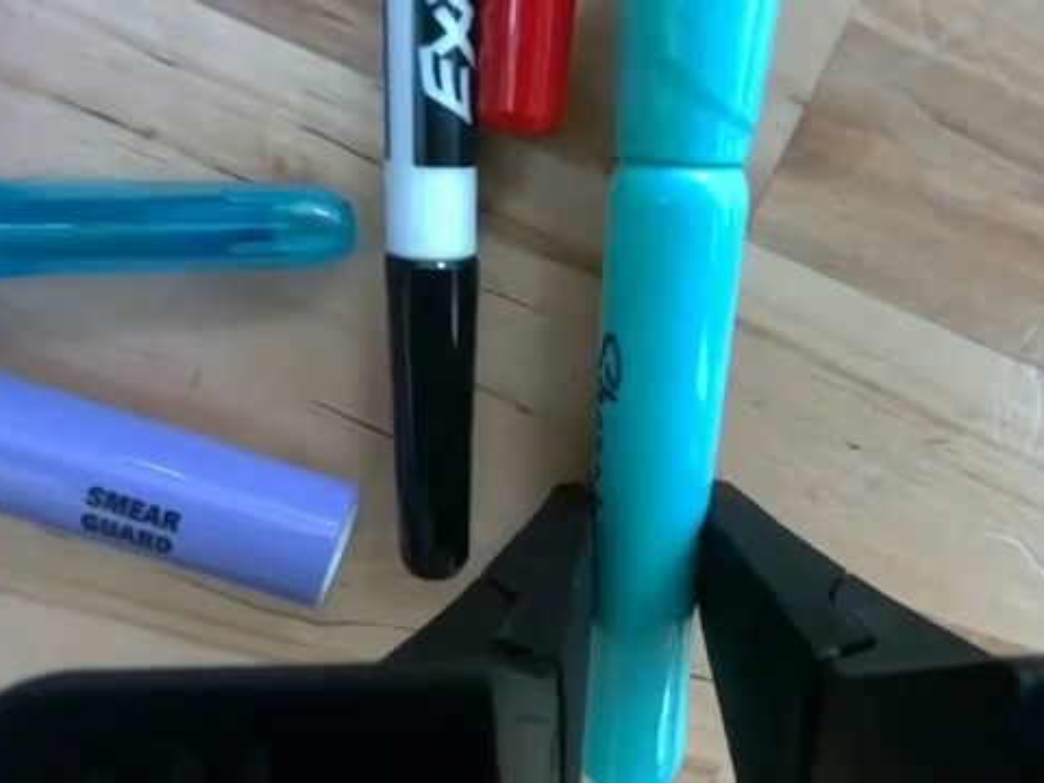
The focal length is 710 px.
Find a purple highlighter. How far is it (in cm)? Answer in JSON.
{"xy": [90, 490], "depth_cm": 7.7}
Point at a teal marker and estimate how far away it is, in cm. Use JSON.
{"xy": [666, 283], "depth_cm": 7.8}
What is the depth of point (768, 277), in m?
0.089
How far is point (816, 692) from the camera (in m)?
0.060
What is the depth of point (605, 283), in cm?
8.3
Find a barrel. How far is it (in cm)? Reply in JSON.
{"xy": [649, 470], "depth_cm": 8.5}
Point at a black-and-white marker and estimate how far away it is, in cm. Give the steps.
Position in the image: (429, 327)
Edge pixels: (388, 290), (477, 289)
Size in pixels = sqrt((477 - 388)^2 + (290 - 289)^2) = 89 px
Physical size ≈ 1.0 cm
Depth = focal length * physical size / size in pixels = 710 * 1.0 / 89 = 8.0 cm
